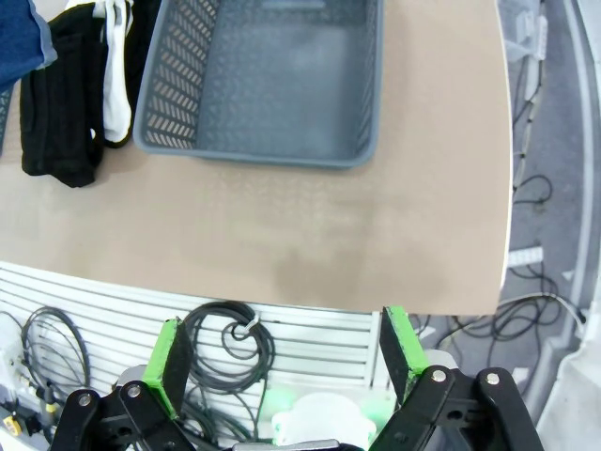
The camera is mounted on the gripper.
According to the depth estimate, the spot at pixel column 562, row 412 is 1.036 m from the camera.
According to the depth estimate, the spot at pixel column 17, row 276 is 0.633 m from the camera.
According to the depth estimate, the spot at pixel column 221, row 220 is 0.416 m from the camera.
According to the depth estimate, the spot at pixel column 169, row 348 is 0.110 m from the camera.
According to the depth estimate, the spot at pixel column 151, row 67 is 0.288 m from the camera.
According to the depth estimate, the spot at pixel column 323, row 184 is 0.398 m from the camera.
